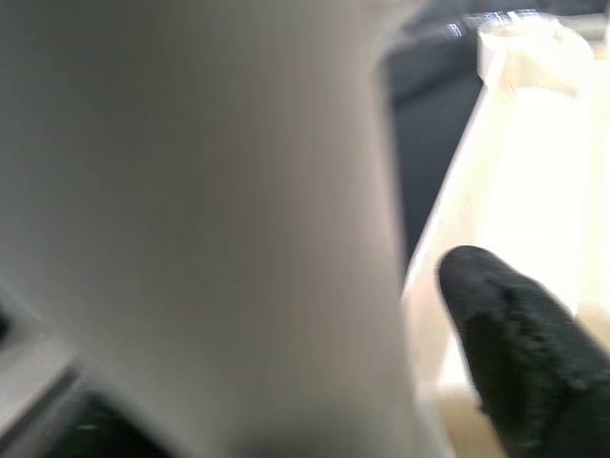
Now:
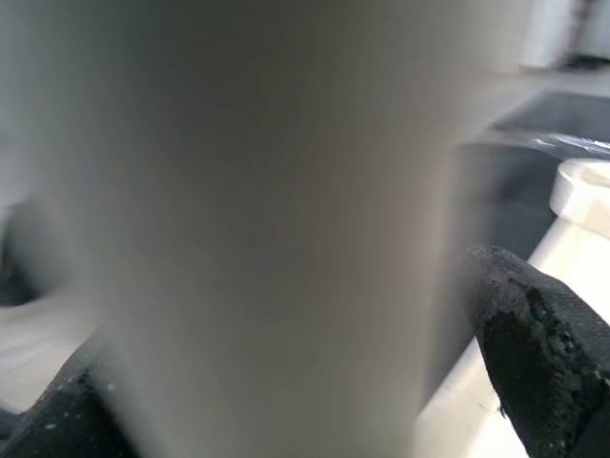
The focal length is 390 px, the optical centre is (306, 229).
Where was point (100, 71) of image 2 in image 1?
out of view
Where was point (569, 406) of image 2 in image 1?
on the gripper
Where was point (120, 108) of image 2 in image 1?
out of view
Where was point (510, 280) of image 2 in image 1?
on the gripper
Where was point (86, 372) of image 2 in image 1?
on the gripper
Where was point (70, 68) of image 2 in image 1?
out of view
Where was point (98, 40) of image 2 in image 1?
out of view
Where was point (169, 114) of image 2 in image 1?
out of view
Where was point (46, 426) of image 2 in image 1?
on the gripper
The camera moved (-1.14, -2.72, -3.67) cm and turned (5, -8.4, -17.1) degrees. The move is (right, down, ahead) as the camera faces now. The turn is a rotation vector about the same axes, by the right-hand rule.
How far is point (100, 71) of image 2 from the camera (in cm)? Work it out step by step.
In image 1: out of view, so can't triangulate
Depth: about 11.4 cm
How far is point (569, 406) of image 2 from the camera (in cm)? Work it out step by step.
In image 1: it moves with the camera, so can't triangulate
Depth: about 6.2 cm
